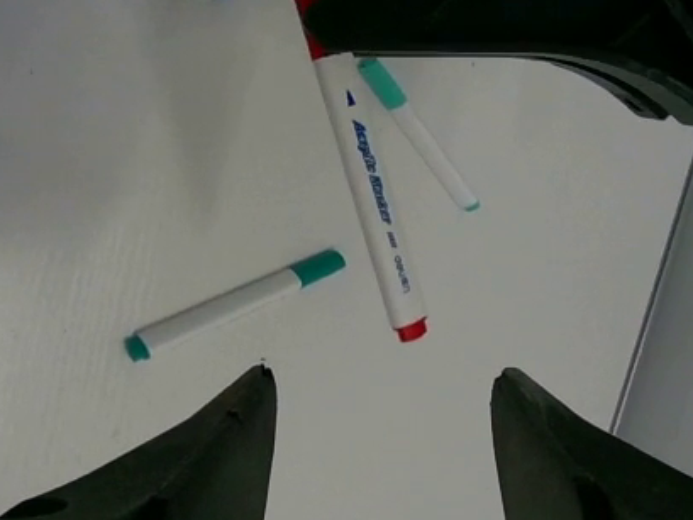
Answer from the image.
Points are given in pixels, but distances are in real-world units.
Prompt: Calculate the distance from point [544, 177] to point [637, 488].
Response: I'd say 0.416 meters.

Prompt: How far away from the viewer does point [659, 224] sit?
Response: The depth is 0.580 meters.

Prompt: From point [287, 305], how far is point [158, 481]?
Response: ~0.281 meters

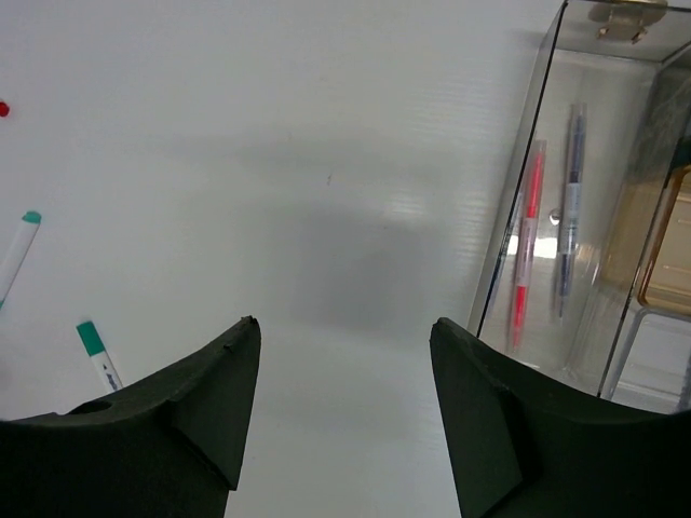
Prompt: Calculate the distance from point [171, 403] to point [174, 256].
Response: I'd say 0.306 meters.

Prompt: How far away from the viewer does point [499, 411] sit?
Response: The depth is 0.082 meters.

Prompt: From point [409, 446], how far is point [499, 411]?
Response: ~0.285 meters

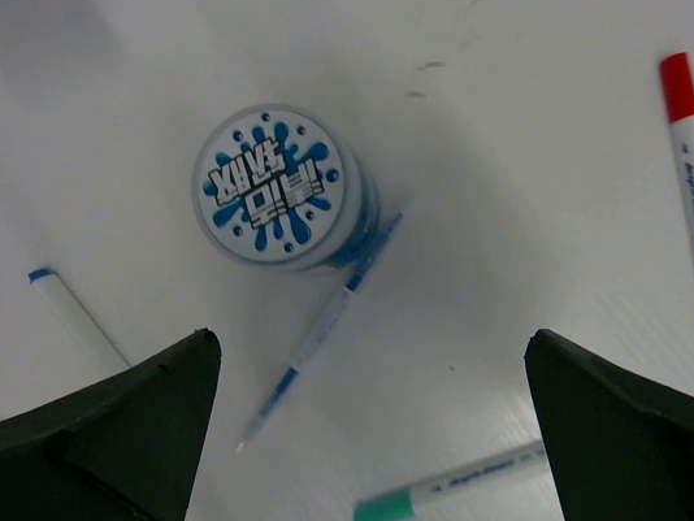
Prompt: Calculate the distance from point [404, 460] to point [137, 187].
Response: I'd say 0.201 meters.

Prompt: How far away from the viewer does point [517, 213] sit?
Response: The depth is 0.243 meters.

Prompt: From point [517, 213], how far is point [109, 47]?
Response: ~0.240 meters

